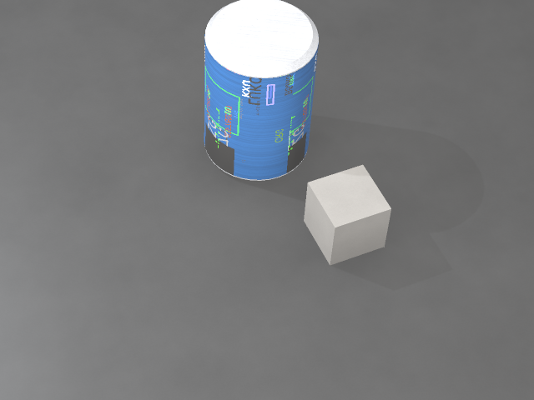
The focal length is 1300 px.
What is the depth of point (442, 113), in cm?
95.2
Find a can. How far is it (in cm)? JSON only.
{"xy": [259, 87], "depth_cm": 82.7}
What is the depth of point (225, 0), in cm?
101.9
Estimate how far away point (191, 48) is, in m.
0.98
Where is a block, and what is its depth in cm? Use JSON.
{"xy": [346, 214], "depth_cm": 83.6}
